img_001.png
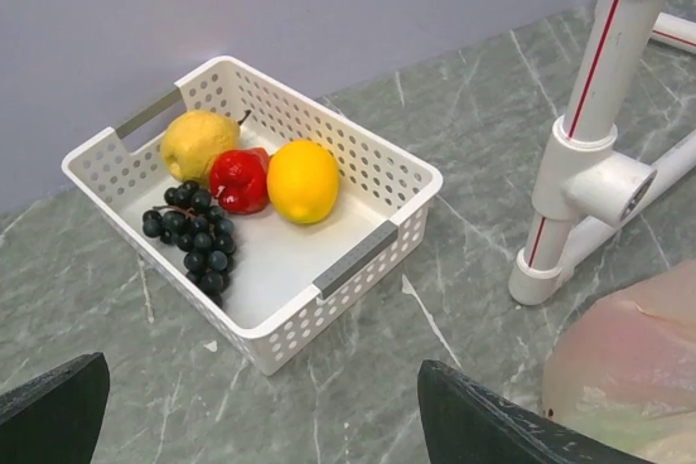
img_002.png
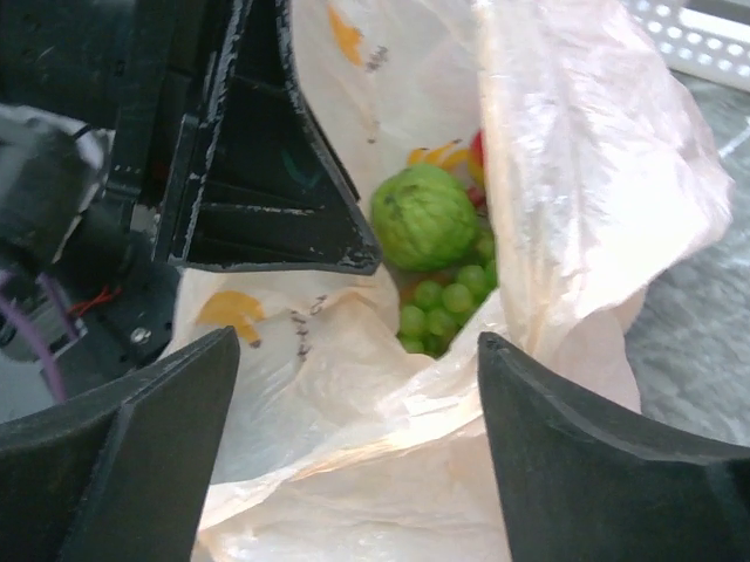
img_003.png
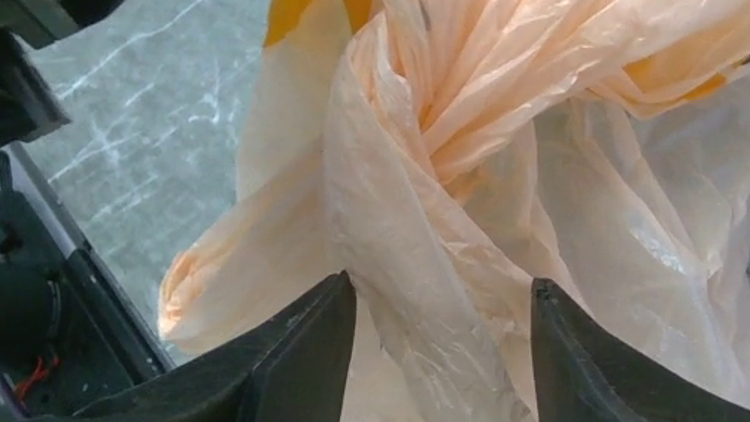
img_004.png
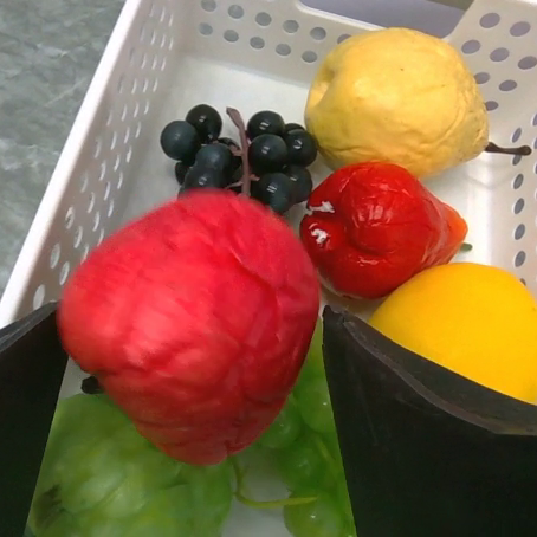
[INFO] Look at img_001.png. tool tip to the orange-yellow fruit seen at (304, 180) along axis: 31.6 centimetres.
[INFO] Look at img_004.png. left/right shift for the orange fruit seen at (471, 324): Right 10.2 centimetres.
